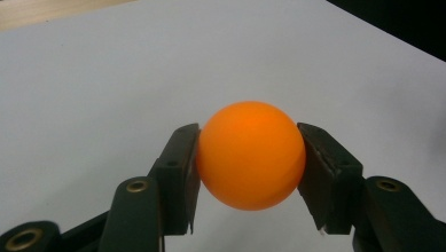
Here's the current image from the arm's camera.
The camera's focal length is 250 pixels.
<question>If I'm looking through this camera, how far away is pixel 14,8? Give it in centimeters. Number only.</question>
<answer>30.9</answer>
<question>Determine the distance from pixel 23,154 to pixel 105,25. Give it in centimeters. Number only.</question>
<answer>17.2</answer>
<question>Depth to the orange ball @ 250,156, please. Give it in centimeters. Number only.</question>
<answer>6.8</answer>
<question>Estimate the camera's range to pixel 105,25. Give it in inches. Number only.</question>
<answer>11.1</answer>
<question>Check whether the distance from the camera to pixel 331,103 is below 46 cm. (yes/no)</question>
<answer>Yes.</answer>
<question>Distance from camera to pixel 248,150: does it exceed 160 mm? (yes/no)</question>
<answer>No.</answer>
